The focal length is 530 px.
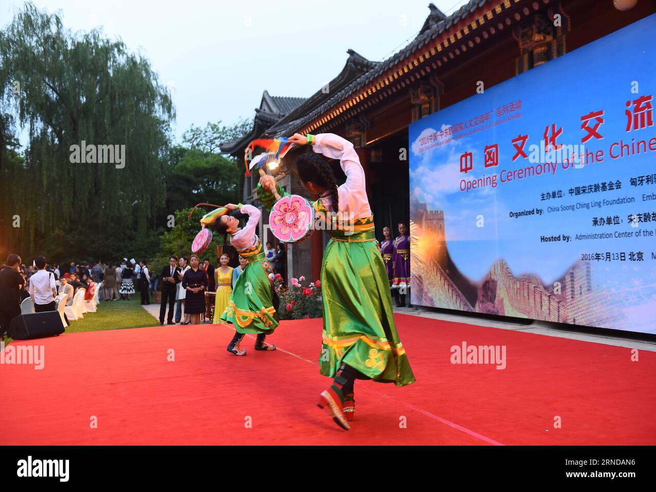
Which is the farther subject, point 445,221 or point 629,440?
point 445,221

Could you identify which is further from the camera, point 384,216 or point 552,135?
point 384,216

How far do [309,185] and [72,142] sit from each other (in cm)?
1575

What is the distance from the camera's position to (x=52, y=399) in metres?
3.92

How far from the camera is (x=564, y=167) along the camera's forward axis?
6.69 meters

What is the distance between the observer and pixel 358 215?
3335 mm

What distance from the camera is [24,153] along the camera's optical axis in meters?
16.7

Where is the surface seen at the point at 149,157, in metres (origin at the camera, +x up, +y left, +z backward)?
(3.05, 6.15, -18.29)

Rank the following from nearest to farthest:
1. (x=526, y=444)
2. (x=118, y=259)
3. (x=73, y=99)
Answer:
(x=526, y=444)
(x=73, y=99)
(x=118, y=259)

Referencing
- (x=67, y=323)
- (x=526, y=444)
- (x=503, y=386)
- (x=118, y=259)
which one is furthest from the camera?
(x=118, y=259)

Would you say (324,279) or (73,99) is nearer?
(324,279)

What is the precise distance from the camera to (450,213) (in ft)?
29.5

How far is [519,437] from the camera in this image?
2.79 m

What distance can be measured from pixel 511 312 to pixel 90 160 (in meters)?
14.4

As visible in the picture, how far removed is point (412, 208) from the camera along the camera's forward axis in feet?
33.1

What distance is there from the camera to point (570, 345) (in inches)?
226

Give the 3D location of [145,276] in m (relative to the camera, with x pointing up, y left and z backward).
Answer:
(-0.99, 5.83, -17.01)

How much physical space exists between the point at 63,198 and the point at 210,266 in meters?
7.26

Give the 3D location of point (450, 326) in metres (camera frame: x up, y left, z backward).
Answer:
(-1.17, -1.77, -7.68)

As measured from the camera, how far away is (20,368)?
5263mm

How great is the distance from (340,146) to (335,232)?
0.55m

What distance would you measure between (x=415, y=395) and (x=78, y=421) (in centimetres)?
222
